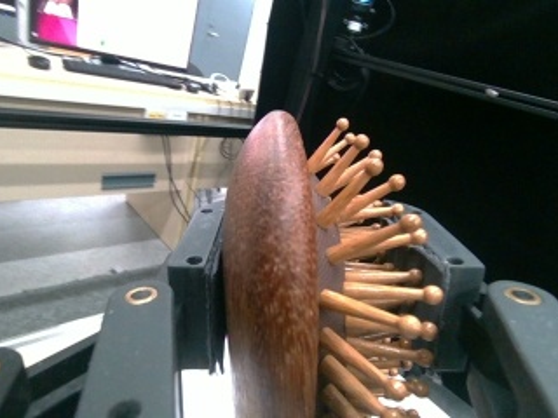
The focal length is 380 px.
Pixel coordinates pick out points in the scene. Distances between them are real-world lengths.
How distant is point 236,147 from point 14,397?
5.515 feet

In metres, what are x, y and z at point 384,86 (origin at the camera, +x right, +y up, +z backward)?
(0.363, 0.425, -1.315)

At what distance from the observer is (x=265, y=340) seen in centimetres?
6.8

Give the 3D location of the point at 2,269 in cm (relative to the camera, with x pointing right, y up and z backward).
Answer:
(-101.8, -22.2, -135.6)

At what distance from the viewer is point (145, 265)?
5.267ft

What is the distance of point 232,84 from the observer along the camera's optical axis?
1735 millimetres

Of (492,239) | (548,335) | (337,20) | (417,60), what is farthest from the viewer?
(337,20)

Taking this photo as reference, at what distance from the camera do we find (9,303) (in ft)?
4.009

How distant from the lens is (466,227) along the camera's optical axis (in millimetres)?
1168

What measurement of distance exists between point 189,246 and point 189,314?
16 mm

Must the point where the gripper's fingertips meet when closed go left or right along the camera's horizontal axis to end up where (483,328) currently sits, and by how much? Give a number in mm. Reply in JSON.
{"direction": "right", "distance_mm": 34}

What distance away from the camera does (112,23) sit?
144.0 cm

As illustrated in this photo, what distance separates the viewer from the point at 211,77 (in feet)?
5.624

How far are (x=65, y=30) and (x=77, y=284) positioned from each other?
94.3cm

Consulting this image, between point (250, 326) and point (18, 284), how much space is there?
1.562 metres

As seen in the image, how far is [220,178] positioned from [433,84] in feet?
3.189

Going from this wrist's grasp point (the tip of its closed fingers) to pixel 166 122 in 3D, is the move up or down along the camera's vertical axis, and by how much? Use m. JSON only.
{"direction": "up", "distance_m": 0.261}

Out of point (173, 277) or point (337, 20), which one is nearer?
point (173, 277)

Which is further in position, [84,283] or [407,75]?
[84,283]

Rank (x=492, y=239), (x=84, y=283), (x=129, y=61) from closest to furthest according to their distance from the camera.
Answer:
1. (x=492, y=239)
2. (x=84, y=283)
3. (x=129, y=61)

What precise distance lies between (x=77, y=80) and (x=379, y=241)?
1.371 m

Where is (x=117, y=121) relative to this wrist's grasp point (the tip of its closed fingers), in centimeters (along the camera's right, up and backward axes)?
(-44.1, 24.4, -89.0)

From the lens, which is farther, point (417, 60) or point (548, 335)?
point (417, 60)

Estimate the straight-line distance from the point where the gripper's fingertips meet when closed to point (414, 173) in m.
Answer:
1.255

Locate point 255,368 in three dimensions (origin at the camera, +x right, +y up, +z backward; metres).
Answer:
(-0.004, -0.029, -0.069)

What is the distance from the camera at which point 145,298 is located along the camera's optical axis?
0.072 m

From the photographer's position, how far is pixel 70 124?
928 millimetres
